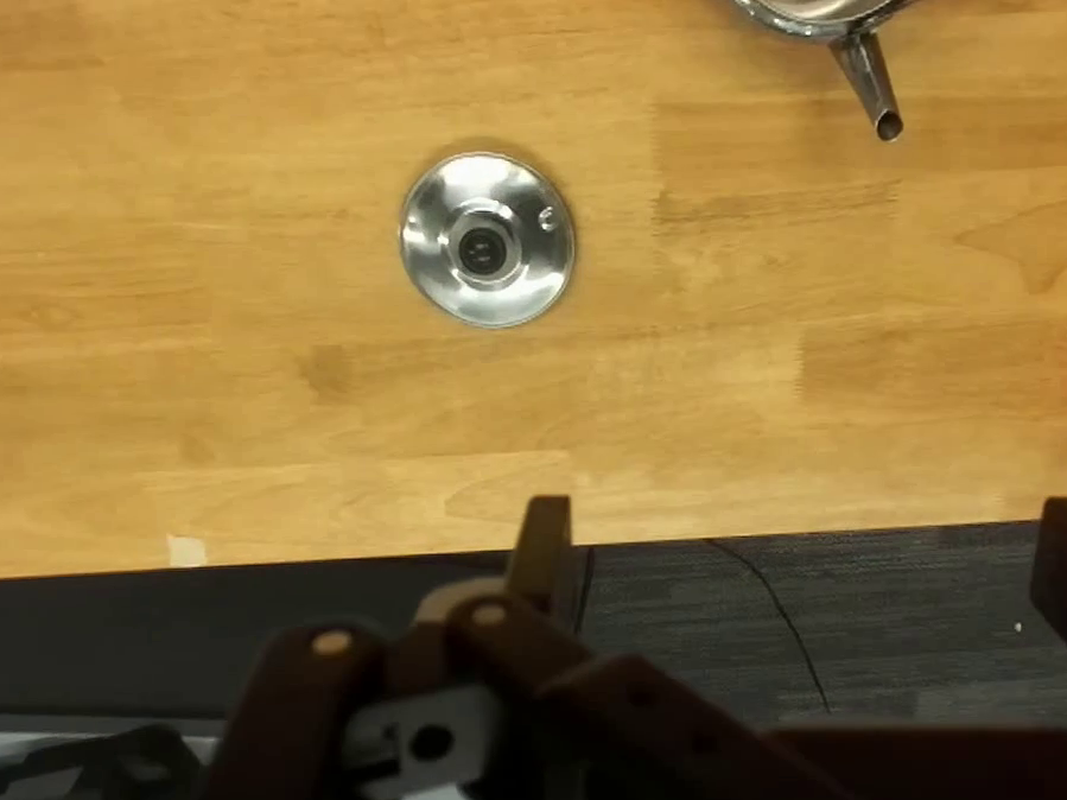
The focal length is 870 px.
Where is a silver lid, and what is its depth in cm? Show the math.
Pixel: (484, 239)
Endpoints: (487, 153), (487, 327)
Apparent size = 327 − 153 = 174 px
Real size ≈ 9.3 cm
Depth = focal length × real size / apparent size = 870 × 9.3 / 174 = 46.5 cm
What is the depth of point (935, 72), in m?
0.443
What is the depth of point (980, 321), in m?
0.499
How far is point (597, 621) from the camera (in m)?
1.518
